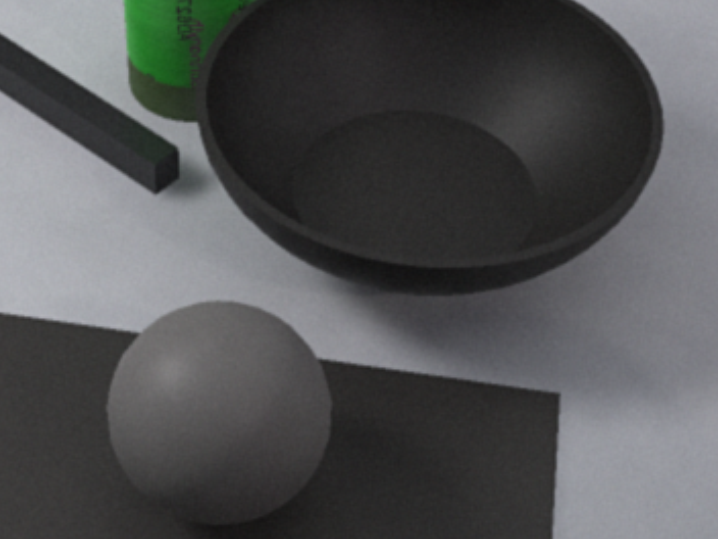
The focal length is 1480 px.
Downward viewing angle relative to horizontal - 47°
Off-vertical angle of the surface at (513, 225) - 90°
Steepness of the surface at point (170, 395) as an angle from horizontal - 37°
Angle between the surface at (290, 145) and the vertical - 51°
